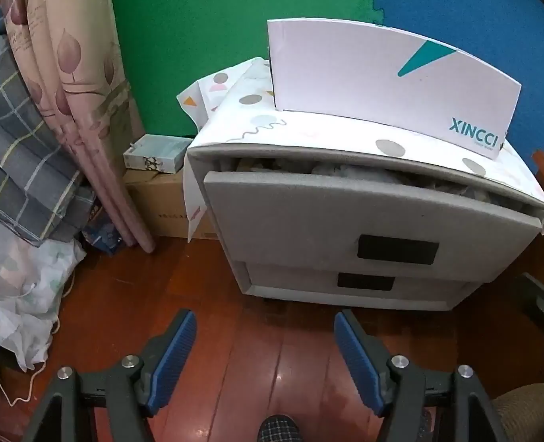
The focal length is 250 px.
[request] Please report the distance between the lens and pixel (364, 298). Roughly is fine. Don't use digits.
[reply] forty-five centimetres
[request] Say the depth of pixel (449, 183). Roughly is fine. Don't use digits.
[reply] twenty-three centimetres
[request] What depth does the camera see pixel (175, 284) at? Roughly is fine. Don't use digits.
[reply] sixty-four centimetres
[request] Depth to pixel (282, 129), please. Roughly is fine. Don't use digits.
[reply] twenty-four centimetres
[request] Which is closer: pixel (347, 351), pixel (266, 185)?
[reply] pixel (347, 351)
